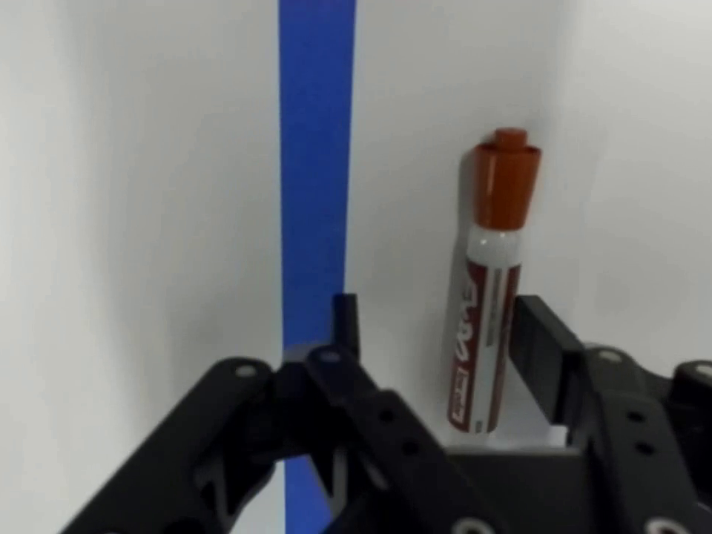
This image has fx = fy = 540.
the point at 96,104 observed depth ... 18.8 cm
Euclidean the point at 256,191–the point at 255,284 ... 3.6 cm
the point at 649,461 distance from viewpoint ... 8.6 cm
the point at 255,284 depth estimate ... 20.2 cm
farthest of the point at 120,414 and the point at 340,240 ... the point at 120,414
